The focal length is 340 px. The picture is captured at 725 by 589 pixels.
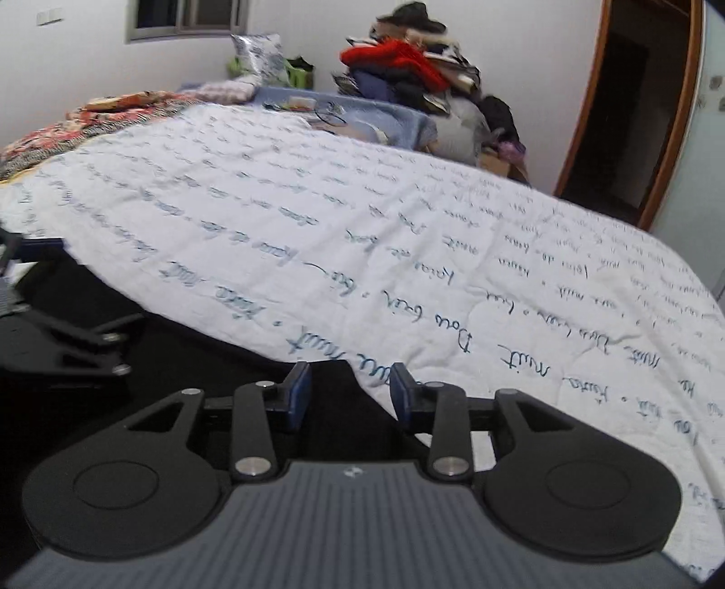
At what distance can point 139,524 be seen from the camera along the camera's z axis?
0.114ft

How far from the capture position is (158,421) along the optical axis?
0.072m

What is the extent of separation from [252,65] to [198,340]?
8.855 feet

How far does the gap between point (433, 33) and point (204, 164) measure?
7.551 feet

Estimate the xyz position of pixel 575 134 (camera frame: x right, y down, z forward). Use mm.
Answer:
(1680, -1215, 1998)

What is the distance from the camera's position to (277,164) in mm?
412

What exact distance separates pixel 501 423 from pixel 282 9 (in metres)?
3.543

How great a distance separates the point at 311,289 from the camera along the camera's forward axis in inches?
8.71

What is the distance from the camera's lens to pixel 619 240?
1.291 ft

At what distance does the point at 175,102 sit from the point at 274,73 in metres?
1.562

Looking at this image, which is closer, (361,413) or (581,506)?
(581,506)

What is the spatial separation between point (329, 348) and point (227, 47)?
300.0cm

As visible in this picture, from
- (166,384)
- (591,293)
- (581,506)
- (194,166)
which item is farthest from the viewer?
(194,166)

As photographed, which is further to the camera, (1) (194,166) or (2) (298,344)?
(1) (194,166)

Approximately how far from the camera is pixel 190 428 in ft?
0.218

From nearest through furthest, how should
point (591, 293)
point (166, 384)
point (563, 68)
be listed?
point (166, 384), point (591, 293), point (563, 68)

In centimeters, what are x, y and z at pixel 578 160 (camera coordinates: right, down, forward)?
(184.4, -109.3, 221.6)

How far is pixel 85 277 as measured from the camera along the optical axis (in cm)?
18.2

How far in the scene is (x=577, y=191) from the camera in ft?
8.456

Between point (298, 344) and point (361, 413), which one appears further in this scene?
point (298, 344)

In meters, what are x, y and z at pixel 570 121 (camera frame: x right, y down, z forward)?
(1.632, -1.306, 1.961)

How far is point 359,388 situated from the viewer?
0.492 ft

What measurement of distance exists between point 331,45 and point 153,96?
2.011 meters
